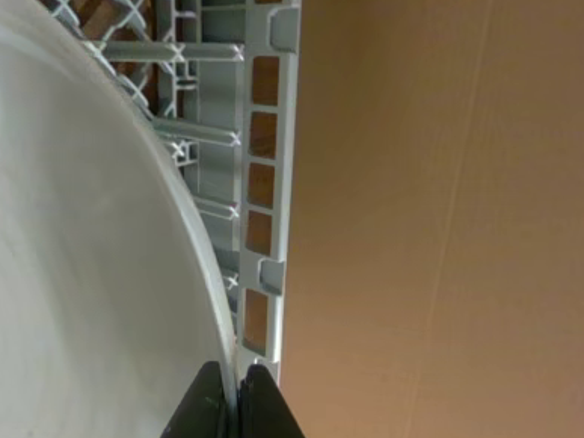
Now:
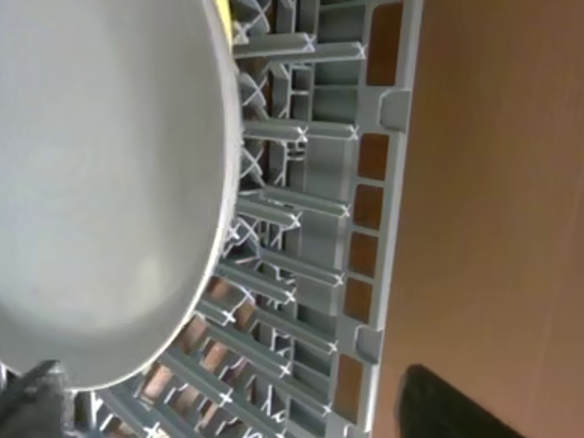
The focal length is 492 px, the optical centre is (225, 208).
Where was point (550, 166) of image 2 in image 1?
[442, 88]
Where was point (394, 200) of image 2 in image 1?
[288, 125]
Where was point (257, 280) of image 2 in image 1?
hidden
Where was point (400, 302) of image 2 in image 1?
[308, 234]
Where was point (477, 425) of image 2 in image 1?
on the gripper
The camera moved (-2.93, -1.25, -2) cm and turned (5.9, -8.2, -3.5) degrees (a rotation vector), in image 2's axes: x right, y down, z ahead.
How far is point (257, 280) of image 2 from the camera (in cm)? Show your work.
Match in image 1: hidden, so can't triangulate
Depth ≈ 38.3 cm
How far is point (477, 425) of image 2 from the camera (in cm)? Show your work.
Match in image 1: it moves with the camera, so can't triangulate
Depth ≈ 6.8 cm
